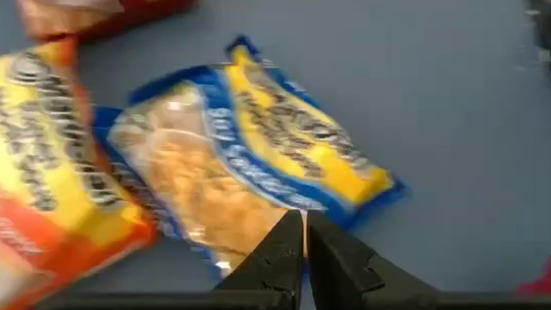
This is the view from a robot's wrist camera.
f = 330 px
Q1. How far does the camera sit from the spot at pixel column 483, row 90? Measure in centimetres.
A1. 23.6 centimetres

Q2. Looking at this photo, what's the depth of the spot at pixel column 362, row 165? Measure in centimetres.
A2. 17.9 centimetres

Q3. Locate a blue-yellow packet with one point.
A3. column 250, row 154

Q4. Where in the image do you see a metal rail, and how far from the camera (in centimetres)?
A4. Not in the image

